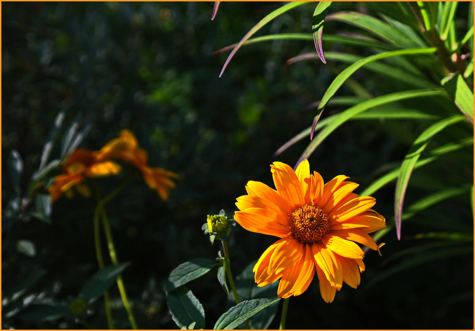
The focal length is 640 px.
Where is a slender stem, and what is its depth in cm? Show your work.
Position in the image: (102, 264)
Endpoints: (93, 182), (112, 329)
Size in pixels = √((112 − 93)² + (329 − 182)²) = 148 px
Physical size ≈ 8.2 cm
Depth = focal length × physical size ÷ size in pixels = 640 × 8.2 ÷ 148 = 35.5 cm
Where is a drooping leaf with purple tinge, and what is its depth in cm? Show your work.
Position in the image: (412, 163)
Endpoints: (396, 234), (451, 116)
Size in pixels = √((451 − 396)² + (234 − 116)²) = 130 px
Physical size ≈ 7.0 cm
Depth = focal length × physical size ÷ size in pixels = 640 × 7.0 ÷ 130 = 34.5 cm
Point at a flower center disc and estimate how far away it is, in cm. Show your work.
Position in the image: (309, 224)
Endpoints: (290, 224), (329, 225)
Size in pixels = √((329 − 290)² + (225 − 224)²) = 39 px
Physical size ≈ 1.7 cm
Depth = focal length × physical size ÷ size in pixels = 640 × 1.7 ÷ 39 = 27.9 cm
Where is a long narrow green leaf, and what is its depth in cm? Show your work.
Position in the image: (362, 108)
Endpoints: (297, 161), (441, 89)
Size in pixels = √((441 − 297)² + (161 − 89)²) = 161 px
Physical size ≈ 8.9 cm
Depth = focal length × physical size ÷ size in pixels = 640 × 8.9 ÷ 161 = 35.4 cm
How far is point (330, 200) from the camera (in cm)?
28.2
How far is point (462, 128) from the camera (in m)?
0.402
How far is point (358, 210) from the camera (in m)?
0.272
